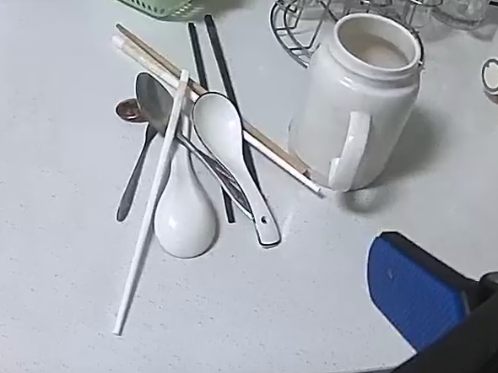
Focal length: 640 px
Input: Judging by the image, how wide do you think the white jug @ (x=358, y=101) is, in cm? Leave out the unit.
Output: 8.4
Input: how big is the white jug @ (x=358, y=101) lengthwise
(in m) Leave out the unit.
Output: 0.139
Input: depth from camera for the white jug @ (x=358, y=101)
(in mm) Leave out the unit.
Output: 446
